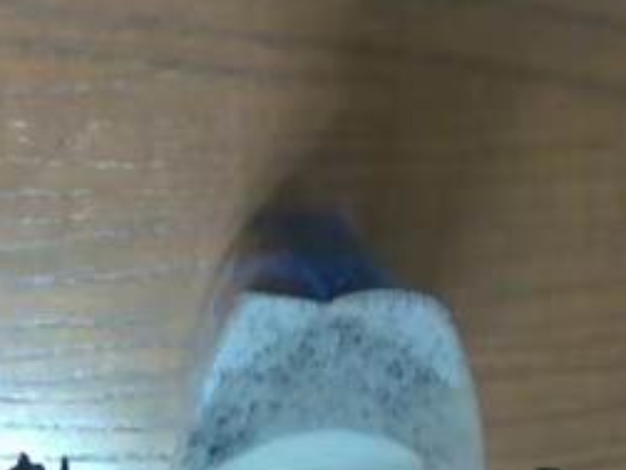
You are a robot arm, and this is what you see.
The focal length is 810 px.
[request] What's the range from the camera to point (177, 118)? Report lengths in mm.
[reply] 202 mm.
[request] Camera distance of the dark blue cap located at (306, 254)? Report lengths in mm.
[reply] 209 mm.
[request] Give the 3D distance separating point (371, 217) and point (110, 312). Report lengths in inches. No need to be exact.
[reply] 3 in.
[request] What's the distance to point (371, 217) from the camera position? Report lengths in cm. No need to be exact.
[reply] 21 cm.
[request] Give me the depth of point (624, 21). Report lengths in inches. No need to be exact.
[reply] 8 in.
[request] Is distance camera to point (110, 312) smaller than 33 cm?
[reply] Yes.
